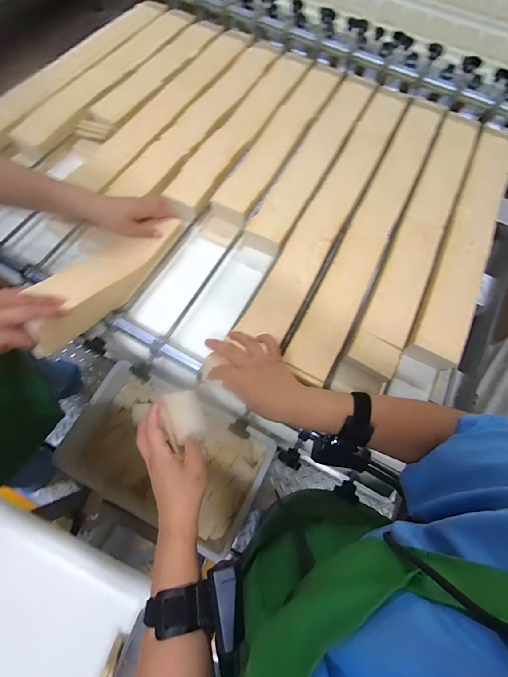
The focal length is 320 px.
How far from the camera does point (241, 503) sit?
1.04 m

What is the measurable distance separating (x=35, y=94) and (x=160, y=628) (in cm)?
96.8

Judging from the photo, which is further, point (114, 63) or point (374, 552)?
point (114, 63)

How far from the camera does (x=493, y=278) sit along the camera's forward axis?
24.79 inches

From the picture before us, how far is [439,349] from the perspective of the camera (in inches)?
20.11

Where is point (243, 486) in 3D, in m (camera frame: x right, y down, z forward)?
(-0.034, 0.498, 1.061)

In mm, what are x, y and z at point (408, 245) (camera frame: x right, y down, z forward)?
(292, -176, 599)

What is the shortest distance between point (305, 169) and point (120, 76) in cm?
47.1

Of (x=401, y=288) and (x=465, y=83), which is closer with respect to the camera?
(x=401, y=288)

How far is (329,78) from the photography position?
708 millimetres

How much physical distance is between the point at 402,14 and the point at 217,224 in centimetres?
84.7

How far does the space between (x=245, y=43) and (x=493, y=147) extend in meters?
0.60

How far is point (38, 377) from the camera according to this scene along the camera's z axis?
0.78 meters

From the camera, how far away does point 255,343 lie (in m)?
0.45

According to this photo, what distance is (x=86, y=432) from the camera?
107.3 centimetres

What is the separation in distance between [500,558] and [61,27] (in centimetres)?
249.6

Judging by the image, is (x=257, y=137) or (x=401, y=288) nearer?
(x=401, y=288)

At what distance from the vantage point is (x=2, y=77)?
5.610ft

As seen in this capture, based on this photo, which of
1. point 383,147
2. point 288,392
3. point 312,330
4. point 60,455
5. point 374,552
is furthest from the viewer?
point 60,455

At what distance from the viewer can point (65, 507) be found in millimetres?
1047

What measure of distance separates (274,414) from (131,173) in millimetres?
547

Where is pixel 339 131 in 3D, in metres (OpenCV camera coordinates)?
(0.182, -0.438, 0.671)

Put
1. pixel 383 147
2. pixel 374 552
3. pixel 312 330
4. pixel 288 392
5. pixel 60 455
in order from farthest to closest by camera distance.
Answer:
pixel 60 455
pixel 383 147
pixel 312 330
pixel 288 392
pixel 374 552
